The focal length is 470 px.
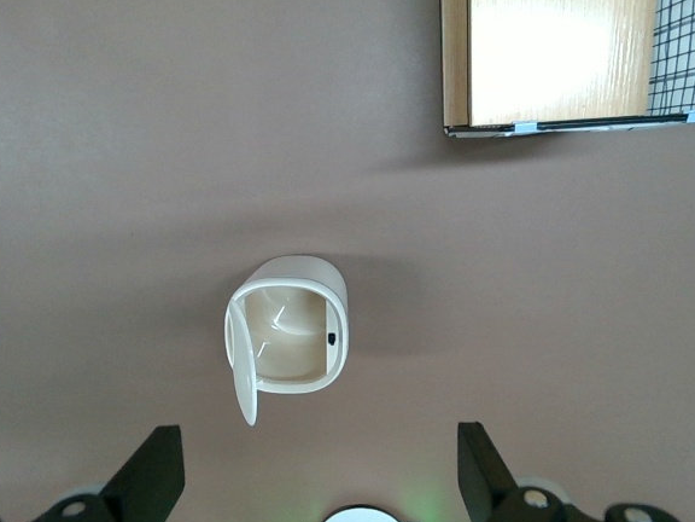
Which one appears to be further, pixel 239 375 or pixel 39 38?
pixel 39 38

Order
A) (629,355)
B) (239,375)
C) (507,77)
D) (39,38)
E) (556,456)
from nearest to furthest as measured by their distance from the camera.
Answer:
(507,77)
(239,375)
(39,38)
(629,355)
(556,456)

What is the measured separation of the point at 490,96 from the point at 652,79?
0.140m

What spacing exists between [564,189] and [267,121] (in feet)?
1.256

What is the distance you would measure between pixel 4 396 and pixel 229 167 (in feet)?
1.617

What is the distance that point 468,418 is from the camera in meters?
0.669

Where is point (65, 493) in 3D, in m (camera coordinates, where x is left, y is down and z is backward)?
(0.443, 0.366, -0.731)

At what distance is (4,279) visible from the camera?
646mm

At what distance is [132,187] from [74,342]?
246 mm

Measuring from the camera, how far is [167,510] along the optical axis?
0.411ft

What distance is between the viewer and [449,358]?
64.6 cm

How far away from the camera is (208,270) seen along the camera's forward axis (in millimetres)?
630

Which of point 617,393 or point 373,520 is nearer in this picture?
point 617,393

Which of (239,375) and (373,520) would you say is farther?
(373,520)

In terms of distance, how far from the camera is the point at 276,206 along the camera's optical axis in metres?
0.604

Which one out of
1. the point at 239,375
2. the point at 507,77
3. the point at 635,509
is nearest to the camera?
the point at 635,509

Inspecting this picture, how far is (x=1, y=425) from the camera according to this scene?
2.313 feet

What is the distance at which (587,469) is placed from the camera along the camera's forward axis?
0.682m

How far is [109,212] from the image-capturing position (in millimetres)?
616

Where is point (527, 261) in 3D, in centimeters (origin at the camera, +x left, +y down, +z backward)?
(-23.7, 0.1, -60.8)

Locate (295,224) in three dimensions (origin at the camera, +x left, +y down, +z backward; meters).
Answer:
(0.068, -0.048, -0.608)

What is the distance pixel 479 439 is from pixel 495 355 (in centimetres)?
55.3

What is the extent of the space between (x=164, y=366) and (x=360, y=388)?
0.925 feet
